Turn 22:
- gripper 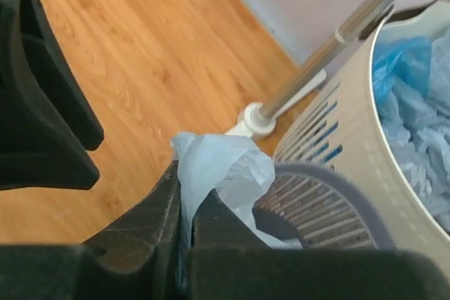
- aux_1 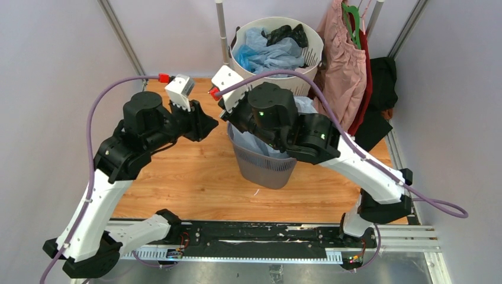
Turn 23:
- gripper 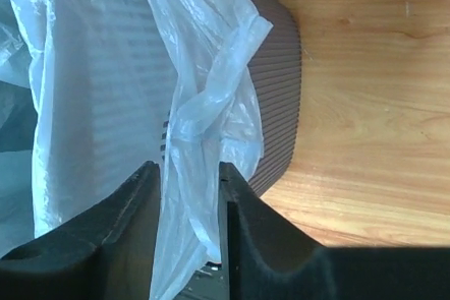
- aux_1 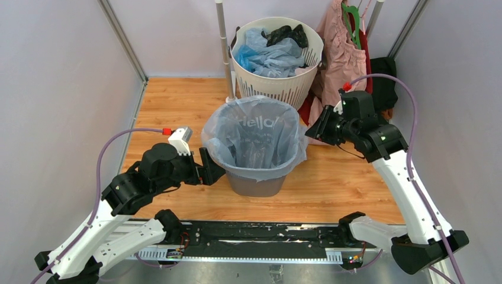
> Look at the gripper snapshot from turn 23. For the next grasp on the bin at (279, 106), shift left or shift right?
Going by the photo, right.
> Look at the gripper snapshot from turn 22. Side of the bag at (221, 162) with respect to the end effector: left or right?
Right, judging by the image.
